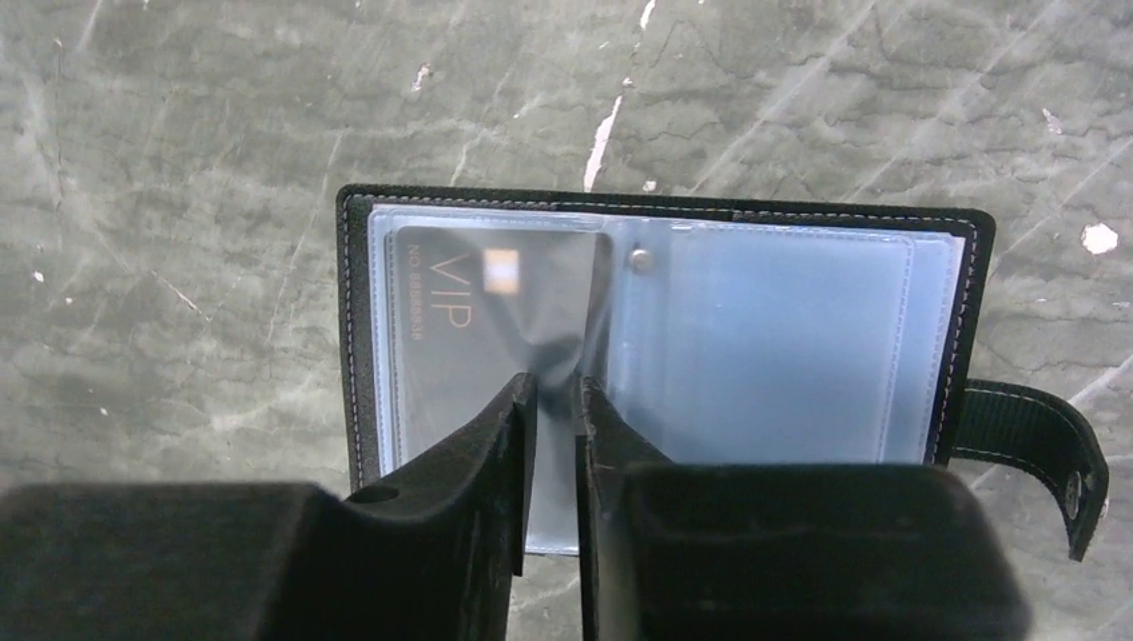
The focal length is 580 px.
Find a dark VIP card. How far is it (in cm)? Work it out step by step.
Pixel: (497, 297)
Edge pixels: (394, 341), (593, 334)
Size in the image = √((593 − 394)² + (341 − 334)²) = 199 px
Actual size ≈ 5.4 cm
Depth = focal length × actual size / size in the image = 580 × 5.4 / 199 = 15.7 cm
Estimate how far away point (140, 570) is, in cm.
3.1
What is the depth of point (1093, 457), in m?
0.139
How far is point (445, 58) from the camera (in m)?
0.143
